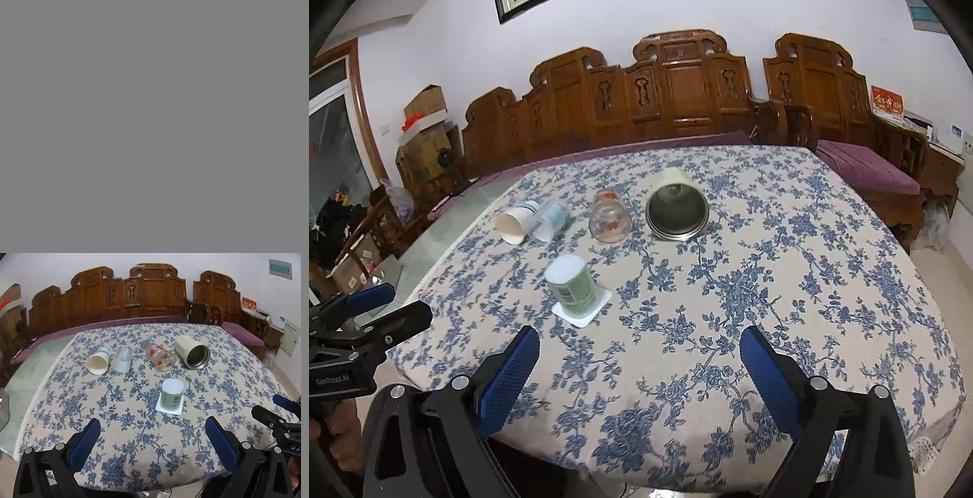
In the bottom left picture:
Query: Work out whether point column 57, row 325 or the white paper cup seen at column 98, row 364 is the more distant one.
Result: I think point column 57, row 325.
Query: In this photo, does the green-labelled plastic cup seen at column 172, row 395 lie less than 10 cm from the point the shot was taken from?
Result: no
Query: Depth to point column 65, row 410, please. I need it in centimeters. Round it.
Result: That's 29 cm.
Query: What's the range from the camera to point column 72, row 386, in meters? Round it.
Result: 0.36 m, roughly.
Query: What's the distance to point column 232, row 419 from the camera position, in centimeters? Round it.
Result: Maybe 26 cm.
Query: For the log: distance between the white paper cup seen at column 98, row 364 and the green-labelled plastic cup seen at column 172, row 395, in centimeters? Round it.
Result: Around 26 cm, point to point.
